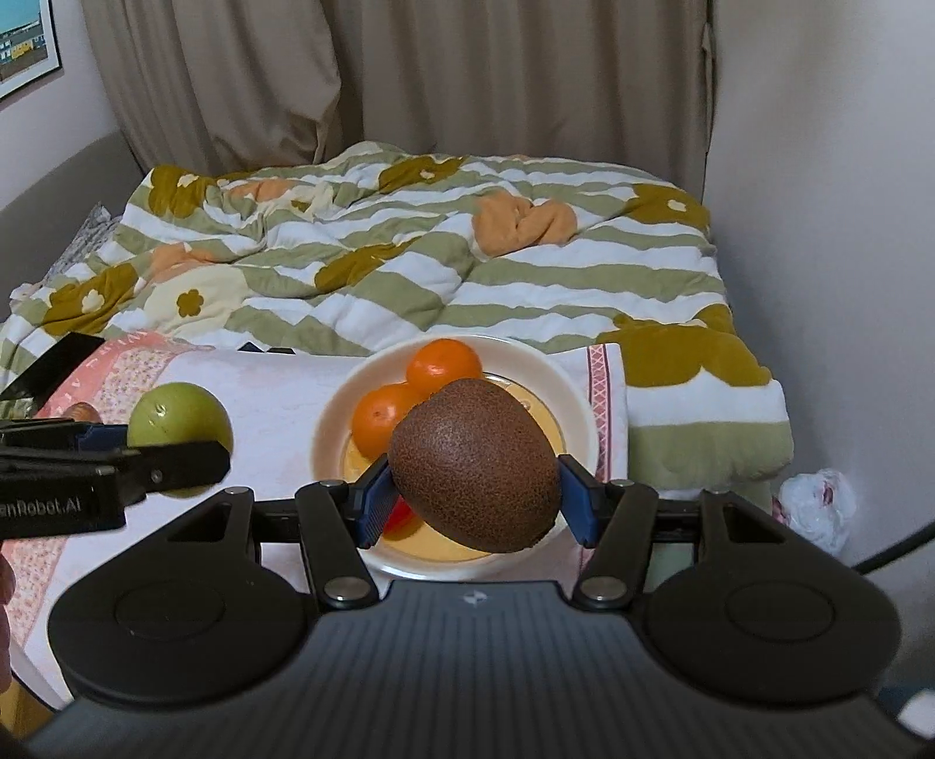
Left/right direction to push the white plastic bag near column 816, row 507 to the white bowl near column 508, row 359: left.
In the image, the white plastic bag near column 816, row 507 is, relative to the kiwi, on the right.
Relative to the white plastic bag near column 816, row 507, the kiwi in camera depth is closer.
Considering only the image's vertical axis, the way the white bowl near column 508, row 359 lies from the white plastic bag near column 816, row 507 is up.
